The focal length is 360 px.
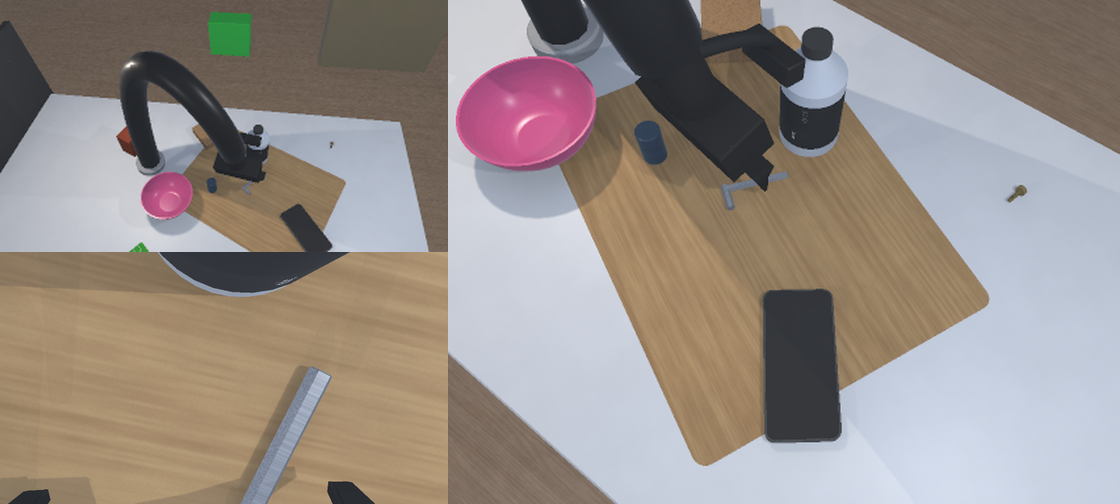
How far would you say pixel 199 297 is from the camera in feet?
0.410

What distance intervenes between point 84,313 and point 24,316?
0.80 inches

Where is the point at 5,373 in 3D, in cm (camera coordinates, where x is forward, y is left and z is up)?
(12.5, 7.5, 0.2)

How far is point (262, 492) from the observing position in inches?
5.02

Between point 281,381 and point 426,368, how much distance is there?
0.053m

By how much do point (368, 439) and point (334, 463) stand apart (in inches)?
0.61

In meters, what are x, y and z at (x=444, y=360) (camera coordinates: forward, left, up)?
(0.133, -0.081, 0.006)

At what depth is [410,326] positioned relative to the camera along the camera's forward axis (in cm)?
13.1

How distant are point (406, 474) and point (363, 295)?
0.069 metres

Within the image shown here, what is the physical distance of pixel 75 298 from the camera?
123 mm

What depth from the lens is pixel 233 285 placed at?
3.81 inches

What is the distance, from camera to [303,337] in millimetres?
129

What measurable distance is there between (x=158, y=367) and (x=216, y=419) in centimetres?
2.8

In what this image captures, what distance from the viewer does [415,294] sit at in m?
0.129

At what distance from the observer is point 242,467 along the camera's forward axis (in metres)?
0.134

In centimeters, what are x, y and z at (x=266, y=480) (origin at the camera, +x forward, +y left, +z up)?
(12.7, -1.5, -3.6)

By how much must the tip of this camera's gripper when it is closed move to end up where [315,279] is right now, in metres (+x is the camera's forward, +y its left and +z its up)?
(0.008, -0.043, 0.071)

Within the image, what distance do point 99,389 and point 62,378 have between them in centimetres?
1.3

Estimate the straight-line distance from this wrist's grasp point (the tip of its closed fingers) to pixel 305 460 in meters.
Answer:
0.045

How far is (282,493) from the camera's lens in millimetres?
136
